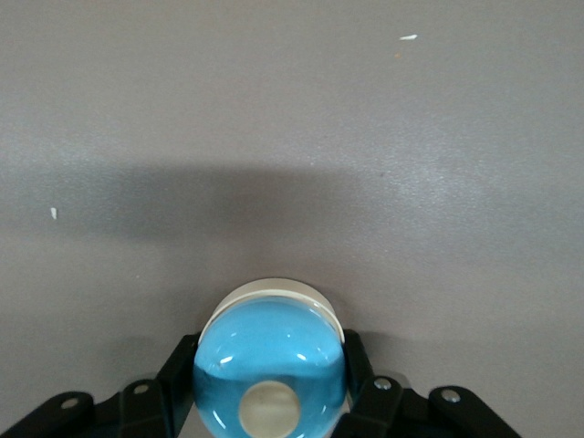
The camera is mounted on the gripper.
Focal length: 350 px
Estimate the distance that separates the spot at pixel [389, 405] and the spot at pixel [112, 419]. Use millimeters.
82 millimeters
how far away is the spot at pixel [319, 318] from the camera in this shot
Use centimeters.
13.3 centimeters
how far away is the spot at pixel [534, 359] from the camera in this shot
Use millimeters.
150 millimeters
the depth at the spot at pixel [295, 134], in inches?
5.8 inches
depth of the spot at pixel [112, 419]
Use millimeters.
104 millimeters
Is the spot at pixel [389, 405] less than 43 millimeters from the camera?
Nope
